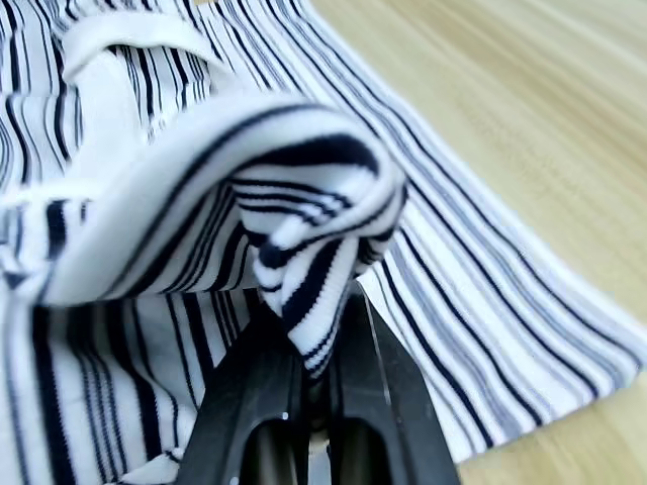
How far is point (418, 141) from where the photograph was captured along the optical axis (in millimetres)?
176

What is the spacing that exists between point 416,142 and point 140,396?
17.2cm

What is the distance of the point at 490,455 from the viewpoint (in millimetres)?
94

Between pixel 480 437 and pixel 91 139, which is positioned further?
pixel 91 139

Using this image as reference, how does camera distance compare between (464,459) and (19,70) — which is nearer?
(464,459)

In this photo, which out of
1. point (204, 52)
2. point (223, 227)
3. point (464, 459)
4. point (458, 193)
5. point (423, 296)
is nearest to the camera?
point (223, 227)

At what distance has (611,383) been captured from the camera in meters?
0.106

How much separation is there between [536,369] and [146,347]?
0.124 metres

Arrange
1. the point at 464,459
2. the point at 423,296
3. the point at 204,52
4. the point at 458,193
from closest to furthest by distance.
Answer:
1. the point at 464,459
2. the point at 423,296
3. the point at 458,193
4. the point at 204,52

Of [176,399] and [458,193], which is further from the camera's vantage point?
[458,193]

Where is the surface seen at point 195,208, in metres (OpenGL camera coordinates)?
(-0.025, 0.010, -0.059)

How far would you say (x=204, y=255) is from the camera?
66 mm

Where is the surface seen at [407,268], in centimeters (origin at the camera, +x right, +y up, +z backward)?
(3.5, -0.4, -12.9)

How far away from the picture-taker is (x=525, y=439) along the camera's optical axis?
0.097 meters

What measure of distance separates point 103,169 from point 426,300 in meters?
0.149

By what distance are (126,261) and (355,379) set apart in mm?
48

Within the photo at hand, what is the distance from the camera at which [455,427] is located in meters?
0.098

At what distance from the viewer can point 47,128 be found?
160 mm

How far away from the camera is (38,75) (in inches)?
7.32

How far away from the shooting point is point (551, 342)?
0.113m

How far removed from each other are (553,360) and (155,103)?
0.733 ft

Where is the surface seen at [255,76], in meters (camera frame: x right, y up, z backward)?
(-0.046, 0.123, -0.207)

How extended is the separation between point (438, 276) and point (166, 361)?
0.102 metres
